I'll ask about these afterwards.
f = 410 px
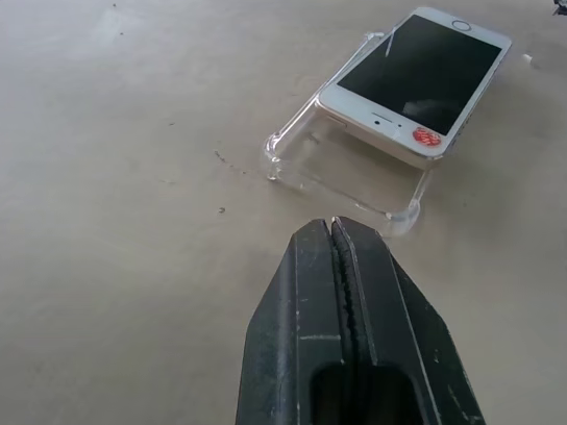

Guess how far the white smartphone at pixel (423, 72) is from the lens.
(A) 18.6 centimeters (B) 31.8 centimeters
(A)
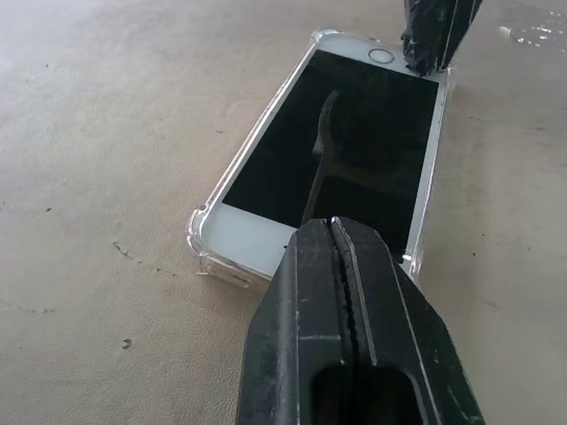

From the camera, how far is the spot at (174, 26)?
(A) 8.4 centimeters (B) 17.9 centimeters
(B)
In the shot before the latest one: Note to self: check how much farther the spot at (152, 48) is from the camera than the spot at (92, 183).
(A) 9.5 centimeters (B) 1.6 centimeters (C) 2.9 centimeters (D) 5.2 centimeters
(D)
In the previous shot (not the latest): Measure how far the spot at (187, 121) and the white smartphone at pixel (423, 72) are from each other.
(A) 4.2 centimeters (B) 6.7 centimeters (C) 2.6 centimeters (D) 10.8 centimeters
(D)
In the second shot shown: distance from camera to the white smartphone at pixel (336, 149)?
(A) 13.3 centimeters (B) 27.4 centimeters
(A)
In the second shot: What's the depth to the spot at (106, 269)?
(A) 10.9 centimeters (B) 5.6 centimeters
(A)
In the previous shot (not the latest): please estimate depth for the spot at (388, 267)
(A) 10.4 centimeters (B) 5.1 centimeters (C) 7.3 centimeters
(C)
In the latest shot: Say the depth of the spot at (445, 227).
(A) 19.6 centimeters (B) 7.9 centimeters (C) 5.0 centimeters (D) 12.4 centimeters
(D)
